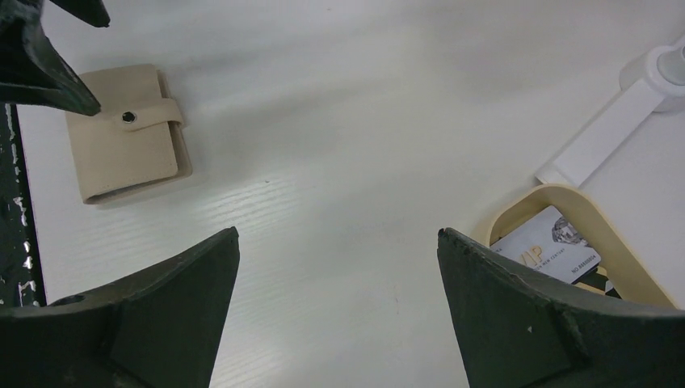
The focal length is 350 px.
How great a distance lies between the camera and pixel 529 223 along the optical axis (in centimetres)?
27.7

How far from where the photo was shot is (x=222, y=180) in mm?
280

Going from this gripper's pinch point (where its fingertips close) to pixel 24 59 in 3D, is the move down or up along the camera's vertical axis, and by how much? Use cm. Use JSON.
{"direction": "up", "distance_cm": 8.7}

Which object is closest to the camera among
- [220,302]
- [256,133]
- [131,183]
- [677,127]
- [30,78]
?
[220,302]

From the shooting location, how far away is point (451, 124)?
0.315 m

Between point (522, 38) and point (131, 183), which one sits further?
point (522, 38)

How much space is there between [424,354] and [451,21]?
12.23 inches

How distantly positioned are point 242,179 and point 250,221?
35 millimetres

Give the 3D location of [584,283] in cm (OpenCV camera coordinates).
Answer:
(18.7, 6.7, 26.5)

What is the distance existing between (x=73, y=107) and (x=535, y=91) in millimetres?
383

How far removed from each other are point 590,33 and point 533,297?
1.337 feet

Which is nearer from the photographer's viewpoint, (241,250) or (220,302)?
(220,302)

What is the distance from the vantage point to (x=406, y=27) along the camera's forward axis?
1.121 feet

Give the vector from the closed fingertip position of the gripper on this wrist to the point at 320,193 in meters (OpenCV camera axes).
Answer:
(-0.015, -0.018, 0.135)

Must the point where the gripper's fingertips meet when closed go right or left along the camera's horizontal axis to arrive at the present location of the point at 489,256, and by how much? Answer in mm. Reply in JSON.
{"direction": "right", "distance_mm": 48}

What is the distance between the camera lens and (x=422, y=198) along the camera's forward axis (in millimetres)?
292

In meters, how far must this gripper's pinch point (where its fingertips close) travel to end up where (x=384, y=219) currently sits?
0.139

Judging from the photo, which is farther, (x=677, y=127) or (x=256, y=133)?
(x=677, y=127)

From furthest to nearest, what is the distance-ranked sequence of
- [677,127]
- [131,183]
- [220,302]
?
1. [677,127]
2. [131,183]
3. [220,302]

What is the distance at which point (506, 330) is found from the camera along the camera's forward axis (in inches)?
3.43

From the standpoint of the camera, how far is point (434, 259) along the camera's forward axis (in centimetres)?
27.7

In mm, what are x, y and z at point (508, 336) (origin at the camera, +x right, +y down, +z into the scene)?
(42, 35, 86)

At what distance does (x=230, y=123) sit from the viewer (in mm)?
295

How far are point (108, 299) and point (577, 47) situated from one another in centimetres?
44.2

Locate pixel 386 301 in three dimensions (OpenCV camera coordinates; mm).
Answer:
(35, 80, 265)

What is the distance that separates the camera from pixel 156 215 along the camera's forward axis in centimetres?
26.7

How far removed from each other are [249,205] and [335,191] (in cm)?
7.0
